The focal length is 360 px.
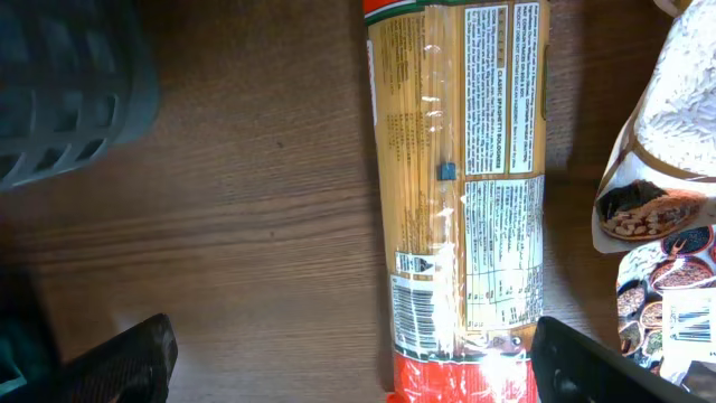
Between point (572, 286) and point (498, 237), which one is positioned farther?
point (572, 286)

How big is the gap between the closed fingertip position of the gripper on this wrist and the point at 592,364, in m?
0.053

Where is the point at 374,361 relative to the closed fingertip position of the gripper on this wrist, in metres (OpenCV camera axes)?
(0.014, 0.075, 0.153)

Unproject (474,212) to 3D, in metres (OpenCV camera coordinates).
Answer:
(0.059, 0.006, 0.179)

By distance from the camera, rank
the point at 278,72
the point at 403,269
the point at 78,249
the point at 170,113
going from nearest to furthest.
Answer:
1. the point at 403,269
2. the point at 278,72
3. the point at 170,113
4. the point at 78,249

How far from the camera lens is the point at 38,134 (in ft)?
0.506

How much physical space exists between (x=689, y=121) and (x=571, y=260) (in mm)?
88

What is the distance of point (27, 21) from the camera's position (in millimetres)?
148

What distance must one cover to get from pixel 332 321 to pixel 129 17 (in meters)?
0.229

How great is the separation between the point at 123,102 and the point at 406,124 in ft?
0.506

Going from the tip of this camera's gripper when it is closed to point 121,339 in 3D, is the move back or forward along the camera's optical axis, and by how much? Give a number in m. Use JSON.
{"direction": "back", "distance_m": 0.018}

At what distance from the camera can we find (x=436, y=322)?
19.3cm

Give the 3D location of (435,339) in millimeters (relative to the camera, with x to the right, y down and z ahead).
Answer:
(44, 75, 195)

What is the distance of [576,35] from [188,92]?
22.4cm

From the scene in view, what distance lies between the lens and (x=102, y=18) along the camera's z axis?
191 mm

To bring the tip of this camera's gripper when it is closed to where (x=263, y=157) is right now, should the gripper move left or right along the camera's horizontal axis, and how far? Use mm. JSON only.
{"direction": "left", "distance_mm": 58}

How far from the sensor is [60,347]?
0.309 m

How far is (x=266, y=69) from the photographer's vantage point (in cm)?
21.7

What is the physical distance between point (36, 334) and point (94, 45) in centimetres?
27.2

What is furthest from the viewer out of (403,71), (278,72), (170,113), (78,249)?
(78,249)

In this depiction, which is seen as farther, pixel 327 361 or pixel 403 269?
pixel 327 361

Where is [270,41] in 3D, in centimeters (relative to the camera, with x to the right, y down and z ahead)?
(-5.0, -9.3, 21.3)

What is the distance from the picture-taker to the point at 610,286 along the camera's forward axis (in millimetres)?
205

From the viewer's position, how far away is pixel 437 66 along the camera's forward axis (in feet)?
0.542

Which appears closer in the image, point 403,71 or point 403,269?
point 403,71

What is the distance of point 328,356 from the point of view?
255 mm
